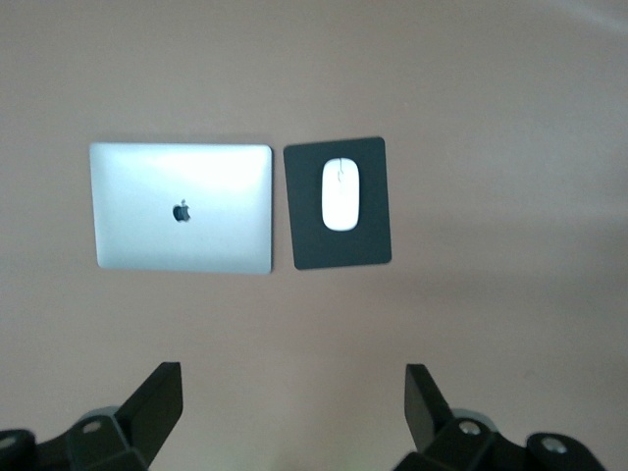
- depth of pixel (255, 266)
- 64.5 centimeters
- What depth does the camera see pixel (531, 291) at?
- 63.6 centimeters
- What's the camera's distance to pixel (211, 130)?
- 62.0 centimeters
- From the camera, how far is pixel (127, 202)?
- 64.0 centimeters
